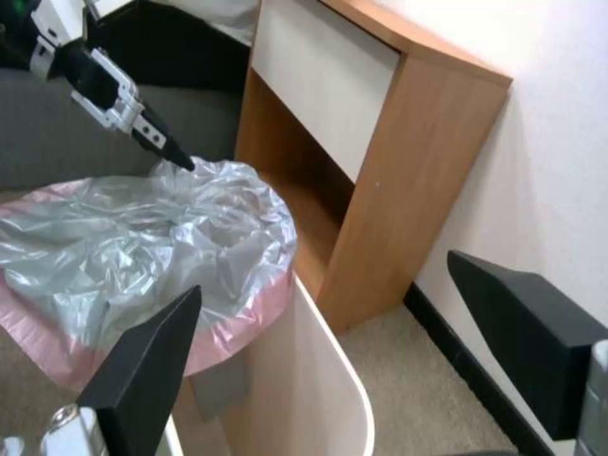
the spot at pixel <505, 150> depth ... 0.576 m
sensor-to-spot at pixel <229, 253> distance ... 0.257 m
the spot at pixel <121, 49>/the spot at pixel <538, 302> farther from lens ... the spot at pixel <121, 49>
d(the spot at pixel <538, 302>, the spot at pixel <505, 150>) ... 0.599 m
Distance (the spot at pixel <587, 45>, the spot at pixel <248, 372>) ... 0.623 m
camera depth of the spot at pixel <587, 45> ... 0.476 m
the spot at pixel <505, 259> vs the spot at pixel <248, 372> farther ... the spot at pixel <505, 259>
